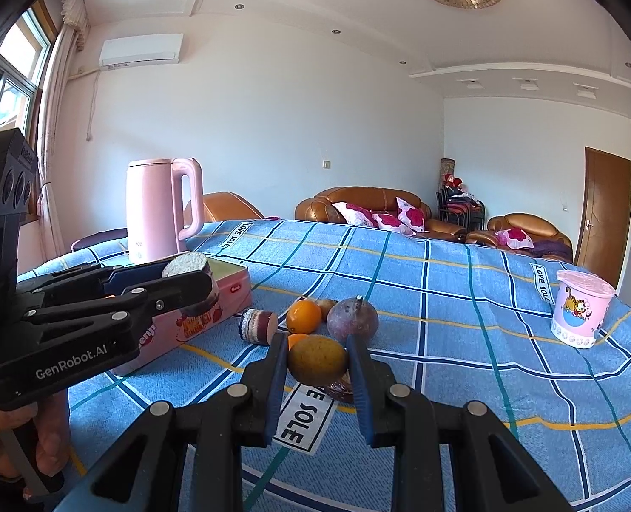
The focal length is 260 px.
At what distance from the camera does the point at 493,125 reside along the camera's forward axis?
312.0 cm

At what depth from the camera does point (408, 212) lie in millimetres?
3019

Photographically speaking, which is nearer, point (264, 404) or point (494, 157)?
point (264, 404)

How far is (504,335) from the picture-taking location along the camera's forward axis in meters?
0.239

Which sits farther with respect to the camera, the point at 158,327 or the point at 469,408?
the point at 158,327

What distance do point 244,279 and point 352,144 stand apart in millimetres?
3077

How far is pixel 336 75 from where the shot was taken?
261.3 centimetres

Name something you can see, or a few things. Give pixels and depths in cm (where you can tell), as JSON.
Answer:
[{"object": "stem", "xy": [359, 303], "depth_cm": 23.4}, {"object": "yellowish-orange round fruit", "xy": [317, 359], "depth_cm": 10.5}, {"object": "blue plaid tablecloth", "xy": [460, 320], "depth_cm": 28.1}, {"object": "pink cartoon tub", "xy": [582, 314]}]

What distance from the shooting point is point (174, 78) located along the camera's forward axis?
5.725 ft

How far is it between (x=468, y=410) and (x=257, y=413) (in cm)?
6.6

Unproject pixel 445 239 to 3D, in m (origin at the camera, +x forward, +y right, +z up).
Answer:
(2.820, 1.540, 0.209)

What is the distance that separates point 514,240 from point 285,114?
3.005 meters

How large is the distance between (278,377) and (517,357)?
0.258 meters

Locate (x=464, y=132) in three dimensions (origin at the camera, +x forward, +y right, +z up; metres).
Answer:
(3.600, 2.533, 2.161)

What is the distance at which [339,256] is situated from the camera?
1.469ft

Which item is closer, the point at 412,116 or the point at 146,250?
the point at 146,250

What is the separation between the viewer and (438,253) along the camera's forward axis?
421mm

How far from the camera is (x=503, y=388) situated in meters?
0.159
